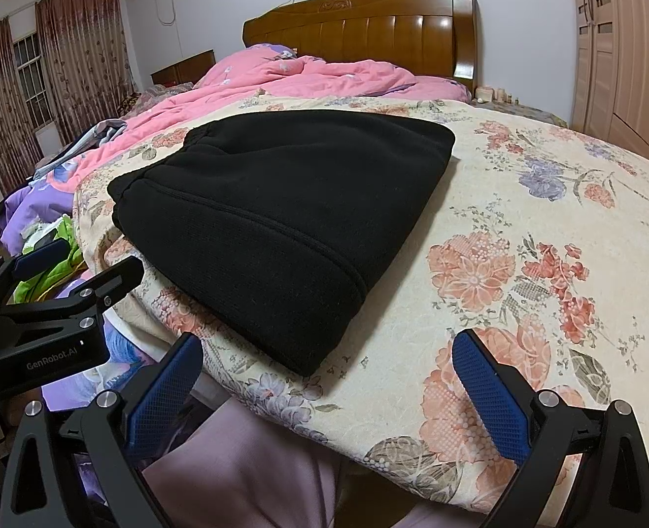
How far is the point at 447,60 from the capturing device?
127.8 cm

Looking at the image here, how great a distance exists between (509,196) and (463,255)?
0.105 meters

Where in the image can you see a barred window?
(33, 83)

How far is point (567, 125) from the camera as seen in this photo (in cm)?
117.7

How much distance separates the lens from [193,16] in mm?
2107

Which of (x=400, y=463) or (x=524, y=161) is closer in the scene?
(x=400, y=463)

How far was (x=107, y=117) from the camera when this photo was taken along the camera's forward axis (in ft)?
10.037

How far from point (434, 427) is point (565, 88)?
1.929 meters

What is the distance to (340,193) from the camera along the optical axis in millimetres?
199

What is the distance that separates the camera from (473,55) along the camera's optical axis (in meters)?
1.234

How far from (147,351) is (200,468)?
6.26 inches

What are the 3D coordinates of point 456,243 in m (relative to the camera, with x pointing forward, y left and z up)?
(0.214, -0.100, 0.015)

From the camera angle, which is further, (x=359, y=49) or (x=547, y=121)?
(x=359, y=49)

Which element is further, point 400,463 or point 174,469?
point 174,469

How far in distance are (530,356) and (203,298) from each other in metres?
0.184

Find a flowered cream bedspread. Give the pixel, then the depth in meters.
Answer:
(547, 239), 0.198 meters

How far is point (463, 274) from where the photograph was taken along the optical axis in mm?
192

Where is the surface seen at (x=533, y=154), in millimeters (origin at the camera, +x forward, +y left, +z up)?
(309, -273, 139)

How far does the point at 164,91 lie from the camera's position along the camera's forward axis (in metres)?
2.771
